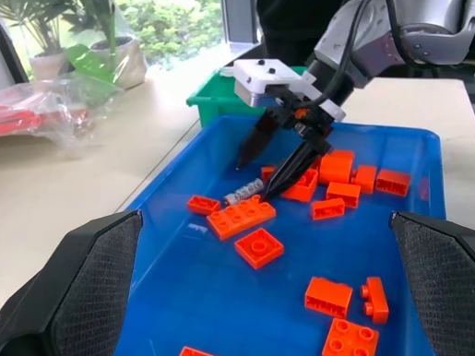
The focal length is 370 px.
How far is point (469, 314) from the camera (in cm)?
6.8
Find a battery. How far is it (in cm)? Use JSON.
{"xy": [253, 188], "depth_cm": 37.1}
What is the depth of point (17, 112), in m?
0.493
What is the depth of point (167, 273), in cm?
30.2
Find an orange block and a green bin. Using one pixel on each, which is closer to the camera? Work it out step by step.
Orange block: at (350, 343), depth ~ 22.4 cm
Green bin: at (216, 99), depth ~ 42.8 cm
Depths: 22.4 < 42.8
Closer: orange block
